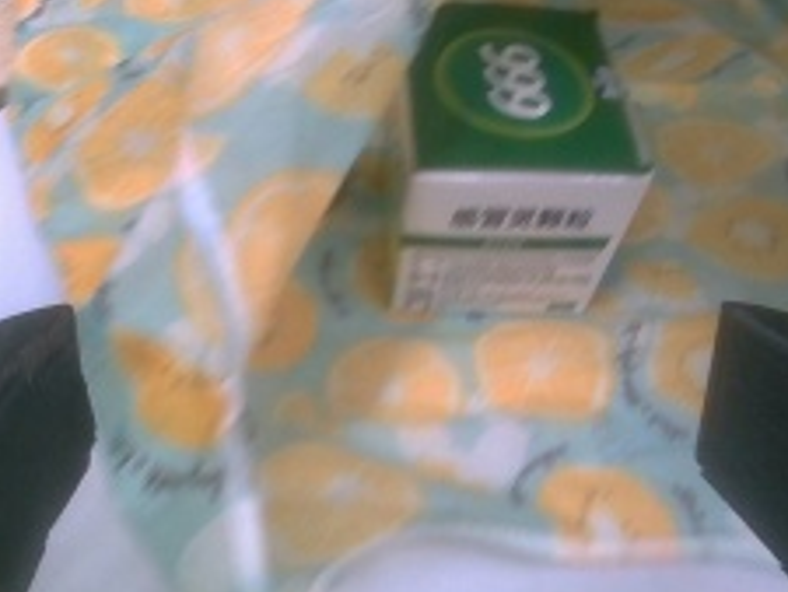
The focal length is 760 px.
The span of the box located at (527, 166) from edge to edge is 7.4 cm.
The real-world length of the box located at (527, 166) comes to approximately 11.0 cm.
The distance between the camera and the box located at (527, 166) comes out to 23.2 cm.
